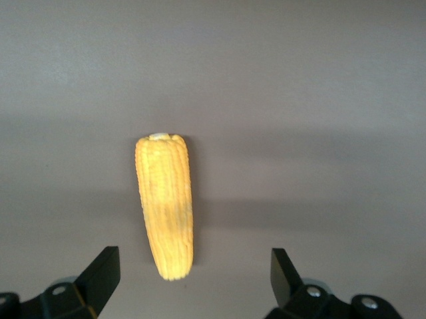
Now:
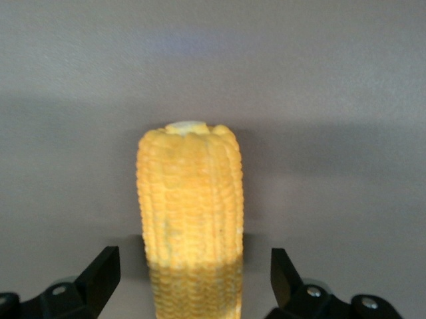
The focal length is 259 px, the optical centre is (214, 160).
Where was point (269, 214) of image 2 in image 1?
[209, 182]
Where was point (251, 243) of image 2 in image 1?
[200, 199]
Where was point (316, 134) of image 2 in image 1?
[230, 137]
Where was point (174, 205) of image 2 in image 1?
[153, 173]
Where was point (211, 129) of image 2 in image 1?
[171, 137]
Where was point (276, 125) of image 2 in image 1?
[208, 133]
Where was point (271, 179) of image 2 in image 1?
[208, 162]
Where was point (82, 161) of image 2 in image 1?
[105, 155]
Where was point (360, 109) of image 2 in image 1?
[252, 123]
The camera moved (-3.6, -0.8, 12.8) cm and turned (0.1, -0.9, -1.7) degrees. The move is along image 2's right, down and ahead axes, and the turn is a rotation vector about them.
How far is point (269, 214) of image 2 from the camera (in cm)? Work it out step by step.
In image 1: (209, 182)
Lens distortion: small
Corrected for the turn = (209, 182) rotated by (-0.1, 0.9, 1.7) degrees = (212, 182)
Shift in x = 212 - 269 = -57 px
Pixels from centre = 212 - 214 = -2 px
Depth = (focal length · move right - pixels from centre · move ahead) / shift = (259 · (-3.6) - (-2) · 12.8) / (-57) = (-932.4 - (-25.6)) / (-57) = -906.8 / (-57) = 15.9 cm
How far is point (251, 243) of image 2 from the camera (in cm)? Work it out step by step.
In image 1: (200, 199)
Lens distortion: small
Corrected for the turn = (200, 199) rotated by (-0.1, 0.9, 1.7) degrees = (203, 199)
Shift in x = 203 - 251 = -48 px
Pixels from centre = 203 - 214 = -11 px
Depth = (focal length · move right - pixels from centre · move ahead) / shift = (259 · (-3.6) - (-11) · 12.8) / (-48) = (-932.4 - (-140.8)) / (-48) = -791.6 / (-48) = 16.5 cm
